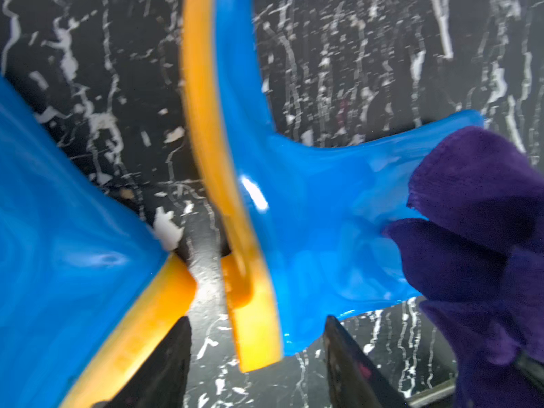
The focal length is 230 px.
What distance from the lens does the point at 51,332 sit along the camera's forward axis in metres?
0.11

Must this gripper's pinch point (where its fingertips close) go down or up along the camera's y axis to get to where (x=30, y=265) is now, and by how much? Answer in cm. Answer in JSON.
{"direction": "up", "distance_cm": 1.9}

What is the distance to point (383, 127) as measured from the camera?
0.23m

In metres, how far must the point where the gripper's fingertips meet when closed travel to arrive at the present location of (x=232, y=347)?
0.13

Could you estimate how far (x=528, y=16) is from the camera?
283mm

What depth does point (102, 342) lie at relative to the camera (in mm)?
112

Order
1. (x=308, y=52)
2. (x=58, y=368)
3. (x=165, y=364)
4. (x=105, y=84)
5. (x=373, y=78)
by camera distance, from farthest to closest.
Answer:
1. (x=373, y=78)
2. (x=308, y=52)
3. (x=105, y=84)
4. (x=58, y=368)
5. (x=165, y=364)

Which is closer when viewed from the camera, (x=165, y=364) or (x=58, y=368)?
(x=165, y=364)

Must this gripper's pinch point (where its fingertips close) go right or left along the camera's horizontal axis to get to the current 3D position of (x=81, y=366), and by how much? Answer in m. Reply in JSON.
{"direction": "left", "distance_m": 0.089}

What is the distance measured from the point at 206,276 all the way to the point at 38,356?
101 mm

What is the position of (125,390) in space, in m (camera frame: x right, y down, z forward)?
(-0.039, 0.047, 0.059)

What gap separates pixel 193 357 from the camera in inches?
7.52

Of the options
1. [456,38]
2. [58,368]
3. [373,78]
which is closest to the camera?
[58,368]

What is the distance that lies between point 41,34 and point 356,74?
0.774 feet

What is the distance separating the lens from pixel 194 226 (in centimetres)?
17.9

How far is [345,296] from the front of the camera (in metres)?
0.23

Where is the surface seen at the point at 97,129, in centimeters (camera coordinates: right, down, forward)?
(-12.0, -4.8, 14.8)

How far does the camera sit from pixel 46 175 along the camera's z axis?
0.12 meters

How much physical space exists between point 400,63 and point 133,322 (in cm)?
29.4

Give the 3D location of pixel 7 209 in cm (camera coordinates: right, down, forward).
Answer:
(-13.7, 0.3, 10.9)

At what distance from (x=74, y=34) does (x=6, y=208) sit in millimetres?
110

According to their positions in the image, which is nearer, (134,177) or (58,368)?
(58,368)

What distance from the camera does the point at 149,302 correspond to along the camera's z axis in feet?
0.40

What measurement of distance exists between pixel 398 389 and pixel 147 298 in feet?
1.03

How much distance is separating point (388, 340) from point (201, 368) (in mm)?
204

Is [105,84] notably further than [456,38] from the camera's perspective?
No

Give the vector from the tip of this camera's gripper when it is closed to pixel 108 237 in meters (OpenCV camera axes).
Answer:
(-0.087, -0.031, 0.028)
